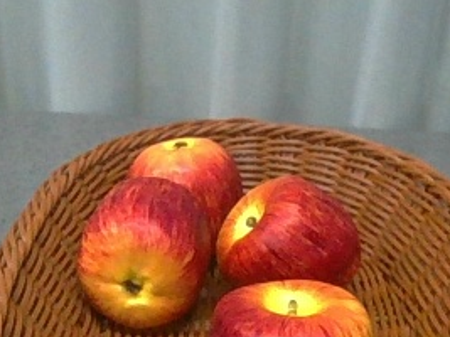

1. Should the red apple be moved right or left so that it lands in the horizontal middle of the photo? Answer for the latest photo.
Right
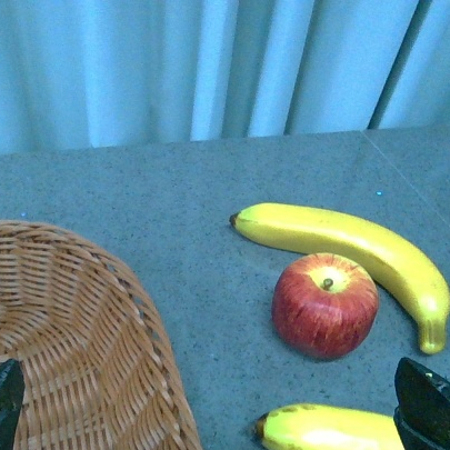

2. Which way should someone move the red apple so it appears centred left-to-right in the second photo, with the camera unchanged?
Left
